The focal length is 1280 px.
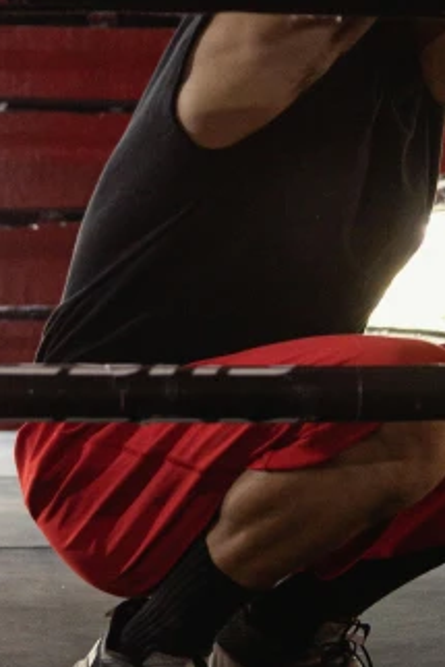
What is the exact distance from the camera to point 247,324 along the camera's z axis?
1119 millimetres

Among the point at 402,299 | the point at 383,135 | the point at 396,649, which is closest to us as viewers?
the point at 383,135

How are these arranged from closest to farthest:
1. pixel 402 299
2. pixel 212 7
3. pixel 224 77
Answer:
pixel 212 7 → pixel 224 77 → pixel 402 299

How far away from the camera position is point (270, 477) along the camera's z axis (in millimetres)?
1020

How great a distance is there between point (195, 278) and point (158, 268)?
3 cm

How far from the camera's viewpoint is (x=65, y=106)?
2796mm

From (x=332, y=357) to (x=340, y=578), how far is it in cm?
25

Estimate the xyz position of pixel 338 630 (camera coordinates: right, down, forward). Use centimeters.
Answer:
(11, 28, 120)

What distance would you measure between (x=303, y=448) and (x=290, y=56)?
30cm

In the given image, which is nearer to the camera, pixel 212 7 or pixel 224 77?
pixel 212 7

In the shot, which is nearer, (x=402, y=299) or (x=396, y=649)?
(x=396, y=649)

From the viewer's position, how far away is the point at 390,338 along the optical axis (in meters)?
1.02

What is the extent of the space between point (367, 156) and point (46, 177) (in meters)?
3.67

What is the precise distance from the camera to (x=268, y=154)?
107cm

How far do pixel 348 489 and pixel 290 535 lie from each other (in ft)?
0.20

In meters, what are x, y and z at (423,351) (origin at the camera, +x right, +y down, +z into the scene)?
(0.16, 0.01, 1.02)

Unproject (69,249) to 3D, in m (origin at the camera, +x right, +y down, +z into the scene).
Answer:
(-0.54, -0.30, 4.66)

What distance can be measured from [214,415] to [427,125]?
59cm

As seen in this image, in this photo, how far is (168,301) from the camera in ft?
3.62

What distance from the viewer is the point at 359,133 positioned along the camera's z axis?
1126 mm

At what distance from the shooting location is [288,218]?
1.09 m

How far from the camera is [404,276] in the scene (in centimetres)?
496

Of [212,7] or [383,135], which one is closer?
[212,7]
